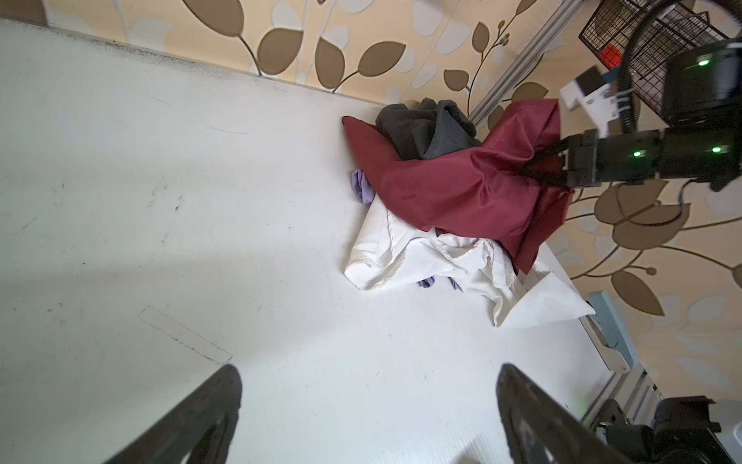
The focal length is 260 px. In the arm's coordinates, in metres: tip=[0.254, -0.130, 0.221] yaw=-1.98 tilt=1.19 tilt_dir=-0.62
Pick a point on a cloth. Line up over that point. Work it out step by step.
Cloth: at (431, 131)
Going straight down, the gripper lands at: (268, 424)
Gap right in the picture ≈ 0.160 m
Gap up in the picture ≈ 0.373 m
Picture right, in the arm's axes = (cos(yaw), sin(yaw)) = (cos(-1.98), sin(-1.98)) = (-0.398, -0.917)
Picture up, in the arm's axes = (-sin(yaw), cos(yaw)) = (0.917, -0.398)
Move = gap right × picture right + gap up × picture up = 0.160 × (-0.398, -0.917) + 0.373 × (0.917, -0.398) = (0.278, -0.295) m
Target = tip + move = (0.254, -0.130) + (0.278, -0.295) = (0.532, -0.425) m
Length of the move = √(0.278² + (-0.295)²) = 0.405 m
Lined up before moving (within 0.02 m)? 0.405 ≥ 0.02, so no
